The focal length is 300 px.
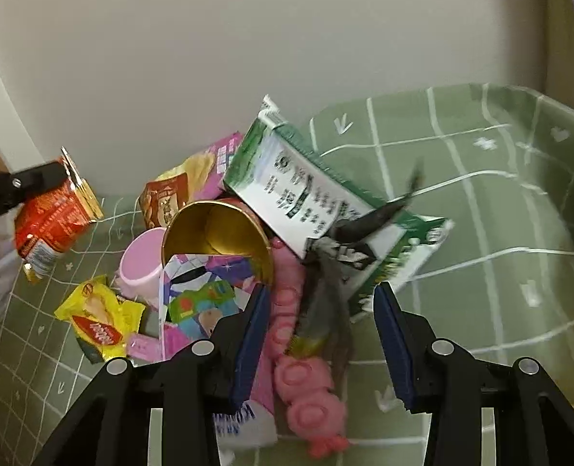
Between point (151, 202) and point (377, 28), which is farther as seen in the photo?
point (151, 202)

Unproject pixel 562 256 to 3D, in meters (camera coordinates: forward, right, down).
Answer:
(0.112, 0.151, 0.016)

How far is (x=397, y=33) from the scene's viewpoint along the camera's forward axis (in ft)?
0.591

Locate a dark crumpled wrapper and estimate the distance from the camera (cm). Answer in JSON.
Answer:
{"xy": [334, 279], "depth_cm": 15.7}

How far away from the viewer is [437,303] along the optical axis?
0.134 m

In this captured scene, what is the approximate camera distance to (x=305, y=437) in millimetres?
121

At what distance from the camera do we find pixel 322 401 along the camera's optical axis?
129 millimetres

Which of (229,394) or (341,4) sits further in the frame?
(341,4)

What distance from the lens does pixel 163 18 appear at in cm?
18.6

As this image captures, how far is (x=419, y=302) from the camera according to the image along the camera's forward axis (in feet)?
0.456

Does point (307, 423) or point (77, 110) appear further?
point (77, 110)

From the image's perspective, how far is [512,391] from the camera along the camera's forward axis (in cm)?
5.3

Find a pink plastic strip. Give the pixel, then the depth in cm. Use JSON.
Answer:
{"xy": [306, 380], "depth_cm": 13.7}

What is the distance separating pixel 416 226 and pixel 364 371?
3.14 inches

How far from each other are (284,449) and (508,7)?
33.5 centimetres

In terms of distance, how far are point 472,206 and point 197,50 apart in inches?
9.50

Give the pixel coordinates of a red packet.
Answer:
(50, 221)

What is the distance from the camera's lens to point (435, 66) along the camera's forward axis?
192 millimetres

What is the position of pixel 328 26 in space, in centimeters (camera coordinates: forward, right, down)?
(18.6, 2.8, -15.7)

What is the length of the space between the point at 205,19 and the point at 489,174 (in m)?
0.239
